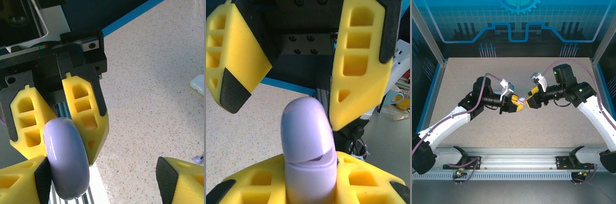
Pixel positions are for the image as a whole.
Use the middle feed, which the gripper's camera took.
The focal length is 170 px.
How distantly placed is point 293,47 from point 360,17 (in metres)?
0.077

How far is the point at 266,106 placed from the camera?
22.29 inches

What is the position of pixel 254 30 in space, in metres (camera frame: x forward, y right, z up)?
(0.116, -0.037, 0.050)

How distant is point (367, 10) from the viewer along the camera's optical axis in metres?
0.076

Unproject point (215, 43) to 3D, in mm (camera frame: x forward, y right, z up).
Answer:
(101, -57, 36)

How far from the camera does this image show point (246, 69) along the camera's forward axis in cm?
11.0

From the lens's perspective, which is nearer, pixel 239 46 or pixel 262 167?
pixel 262 167

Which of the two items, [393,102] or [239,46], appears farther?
[393,102]

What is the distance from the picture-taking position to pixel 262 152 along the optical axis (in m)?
0.424

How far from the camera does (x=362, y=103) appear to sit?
0.258 feet

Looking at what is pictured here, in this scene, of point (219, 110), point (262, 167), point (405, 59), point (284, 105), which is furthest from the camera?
point (284, 105)

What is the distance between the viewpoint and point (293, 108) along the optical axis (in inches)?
2.57

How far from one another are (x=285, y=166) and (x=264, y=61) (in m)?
0.093

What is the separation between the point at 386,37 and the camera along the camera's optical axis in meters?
0.071

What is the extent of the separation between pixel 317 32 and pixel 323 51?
0.064ft

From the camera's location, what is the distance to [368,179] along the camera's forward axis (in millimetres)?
66

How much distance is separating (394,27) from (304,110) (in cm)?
5.3
